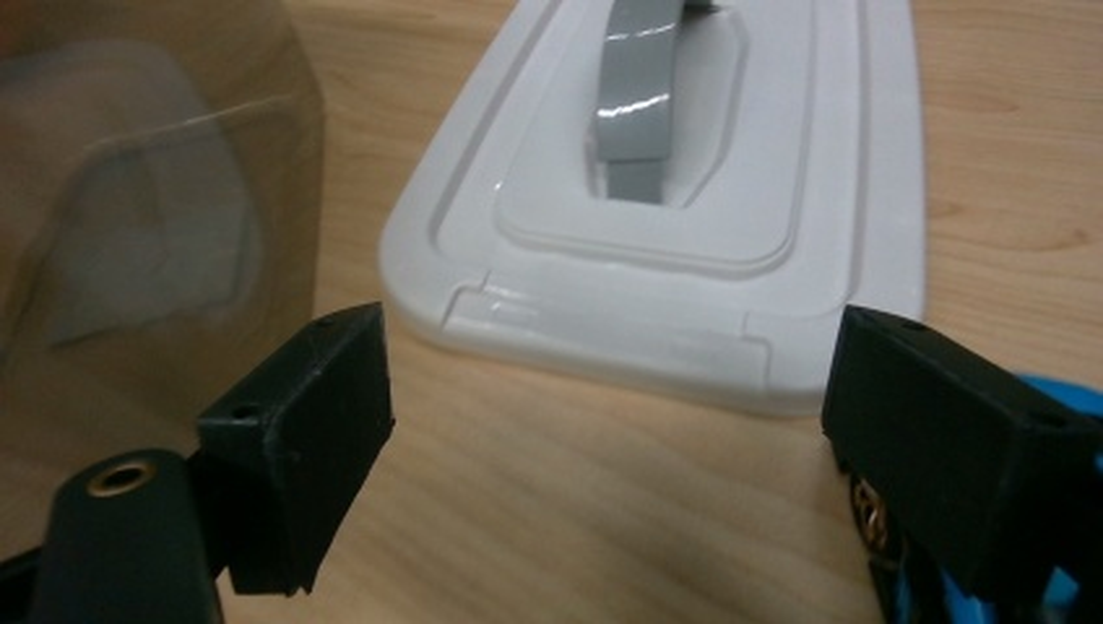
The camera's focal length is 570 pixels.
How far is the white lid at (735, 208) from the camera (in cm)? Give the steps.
Real size: about 17.2 cm
Edge pixels: (394, 208), (924, 208)
Size in pixels = 924 - 394 = 530 px
Distance = focal length * real size / size in pixels = 570 * 17.2 / 530 = 18.5 cm
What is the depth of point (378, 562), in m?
0.143
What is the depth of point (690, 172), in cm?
19.4
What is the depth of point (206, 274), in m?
0.209
